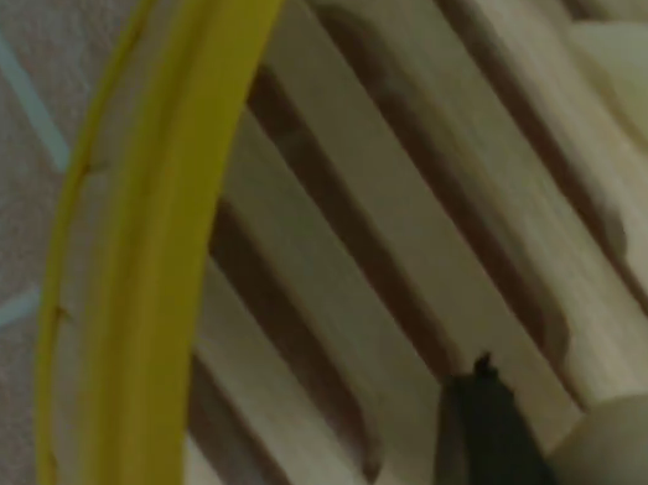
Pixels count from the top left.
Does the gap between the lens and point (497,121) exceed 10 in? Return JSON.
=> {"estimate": false}
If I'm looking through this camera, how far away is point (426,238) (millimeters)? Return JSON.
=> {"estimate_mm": 139}
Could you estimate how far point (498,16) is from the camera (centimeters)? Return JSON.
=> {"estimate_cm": 14.5}
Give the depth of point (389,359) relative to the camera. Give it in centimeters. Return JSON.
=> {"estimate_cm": 13.7}
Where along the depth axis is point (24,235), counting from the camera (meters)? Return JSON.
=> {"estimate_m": 0.149}
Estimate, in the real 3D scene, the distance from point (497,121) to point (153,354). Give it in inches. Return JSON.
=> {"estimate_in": 2.7}
